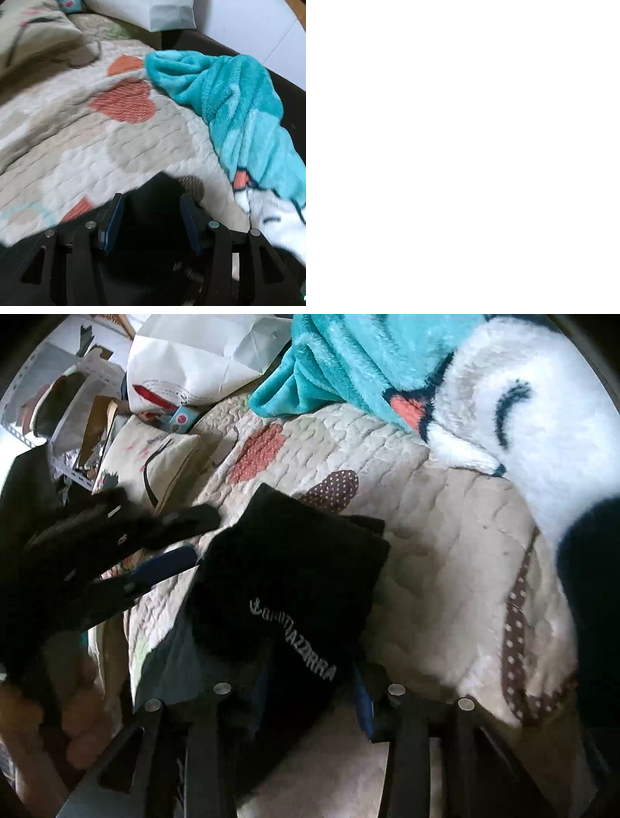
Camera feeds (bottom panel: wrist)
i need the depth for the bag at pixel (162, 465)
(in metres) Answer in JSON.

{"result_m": 0.326}

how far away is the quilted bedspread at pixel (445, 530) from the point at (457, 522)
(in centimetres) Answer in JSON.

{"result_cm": 1.0}

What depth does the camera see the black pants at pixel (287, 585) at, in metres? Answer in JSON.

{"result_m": 0.139}

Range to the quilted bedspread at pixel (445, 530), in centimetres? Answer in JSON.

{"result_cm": 11.7}

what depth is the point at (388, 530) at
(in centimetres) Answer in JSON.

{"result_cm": 14.0}

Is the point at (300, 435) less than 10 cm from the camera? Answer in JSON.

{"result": false}

